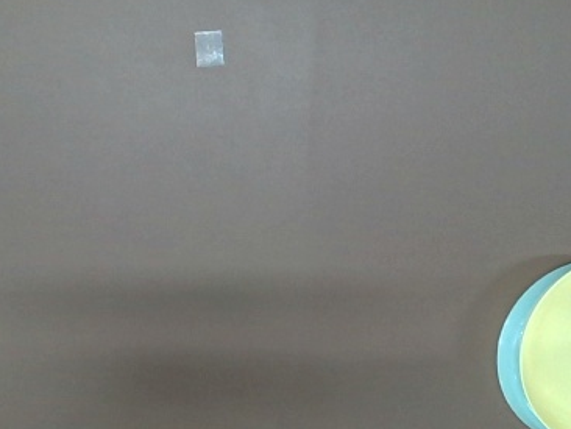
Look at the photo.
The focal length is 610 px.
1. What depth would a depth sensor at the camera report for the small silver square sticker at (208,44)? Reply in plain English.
Estimated at 20.6in.
